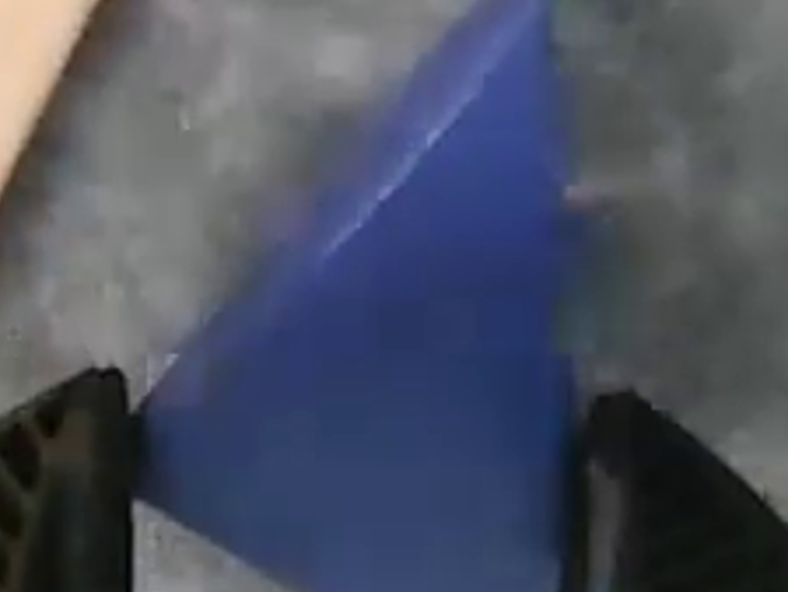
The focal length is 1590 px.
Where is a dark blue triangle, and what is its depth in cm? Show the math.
Location: (365, 422)
Opposite edges: (171, 371), (559, 353)
Apparent size = √((559 - 171)² + (371 - 353)²) = 388 px
True size ≈ 3.0 cm
Depth = focal length · true size / apparent size = 1590 · 3.0 / 388 = 12.3 cm
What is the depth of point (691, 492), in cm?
11.1
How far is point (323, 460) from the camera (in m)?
0.12
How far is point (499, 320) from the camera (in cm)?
11.5
